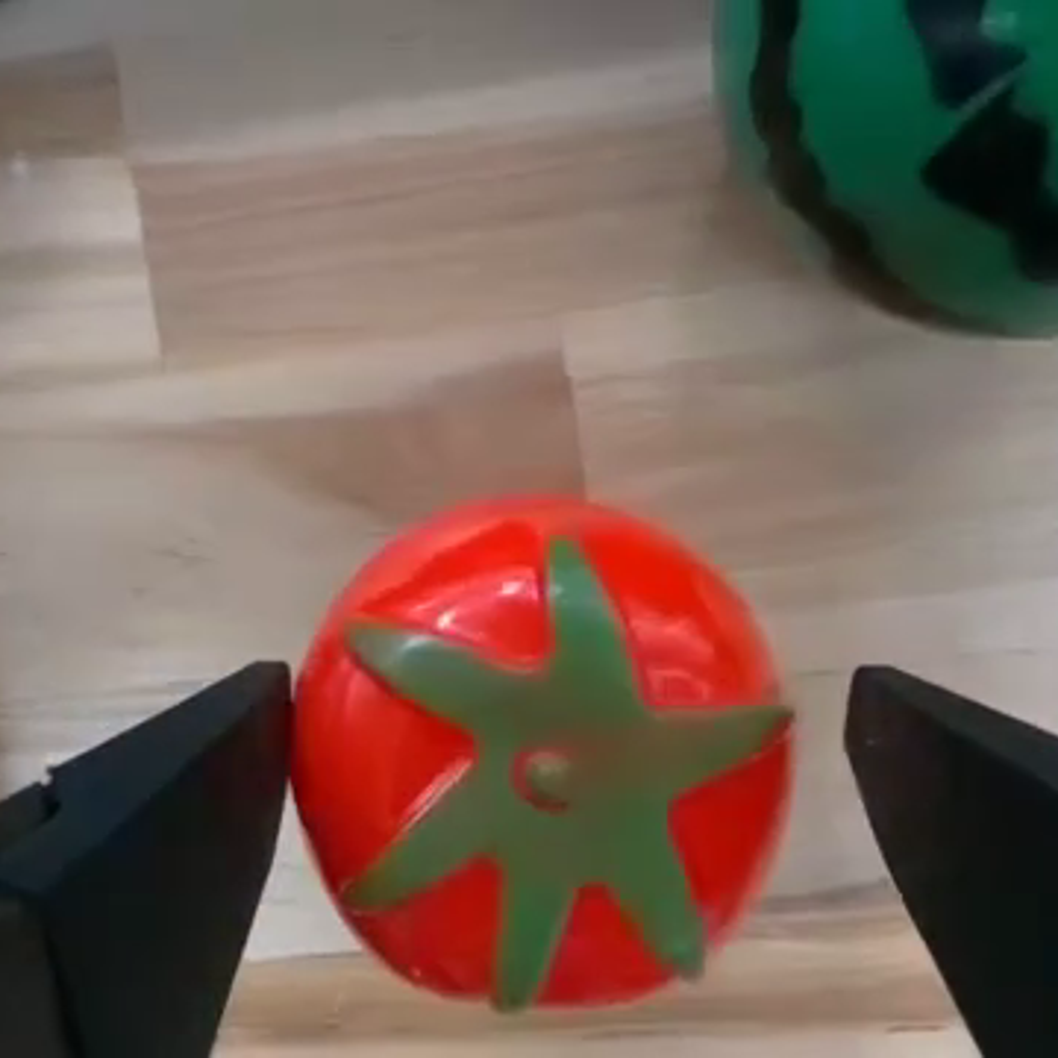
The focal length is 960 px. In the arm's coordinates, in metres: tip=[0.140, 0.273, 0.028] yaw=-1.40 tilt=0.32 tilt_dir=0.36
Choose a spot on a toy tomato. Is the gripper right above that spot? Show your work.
Toy tomato: pixel (542, 747)
Spot straight below the gripper: (575, 707)
Offset right in the picture: about -0.003 m
Offset up in the picture: about 0.000 m
Picture right, in the arm's axes = (cos(yaw), sin(yaw)) = (cos(-1.40), sin(-1.40)) = (0.170, -0.985)
Picture up, in the arm's axes = (-sin(yaw), cos(yaw)) = (0.985, 0.170)
Move = offset right * picture right + offset up * picture up = -0.003 * (0.170, -0.985) + 0.000 * (0.985, 0.170) = (-0.001, 0.003) m
New position = tip + move = (0.140, 0.273) + (-0.001, 0.003) = (0.139, 0.276) m
Distance to move = sqrt((-0.001)^2 + 0.003^2) = 0.003 m
Lined up (within 0.02 m)? 0.003 < 0.02, so yes
